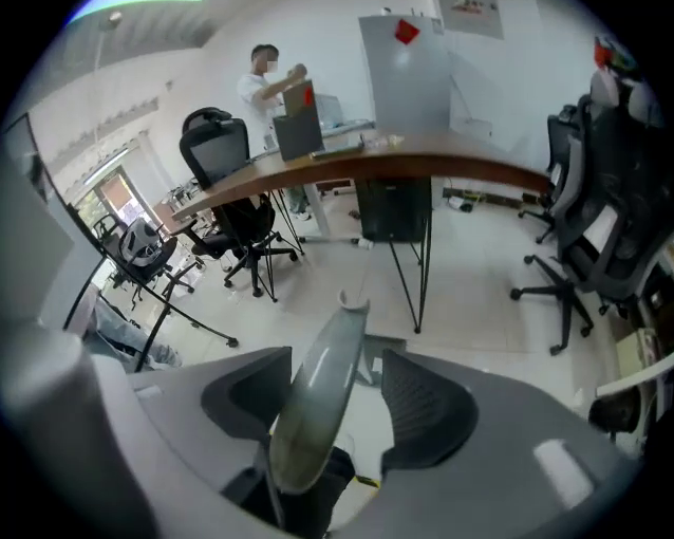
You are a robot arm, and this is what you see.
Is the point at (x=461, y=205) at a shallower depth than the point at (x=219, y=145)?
No

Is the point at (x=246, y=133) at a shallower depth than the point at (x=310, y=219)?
Yes

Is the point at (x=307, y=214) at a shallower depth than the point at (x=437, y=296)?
No

